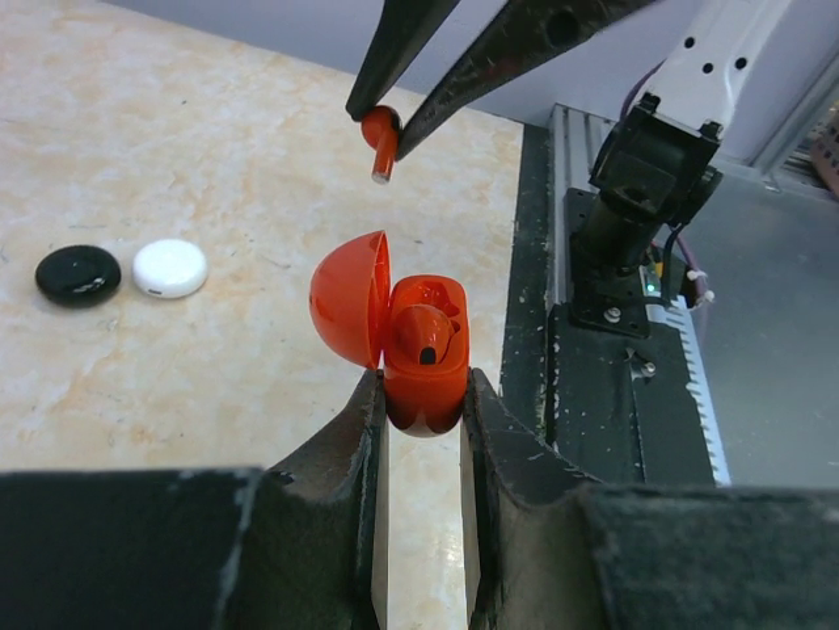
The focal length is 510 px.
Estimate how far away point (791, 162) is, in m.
0.726
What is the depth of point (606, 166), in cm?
39.7
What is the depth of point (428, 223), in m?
0.477
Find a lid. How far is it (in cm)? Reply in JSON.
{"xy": [350, 282], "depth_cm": 11.4}
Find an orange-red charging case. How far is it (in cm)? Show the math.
Pixel: (414, 324)
Edges: (338, 248), (463, 398)
Span in the image = √((463 - 338)² + (398 - 248)²) = 195 px
Physical span ≈ 4.7 cm
Distance = focal length · physical span / span in the image = 510 · 4.7 / 195 = 12.3 cm
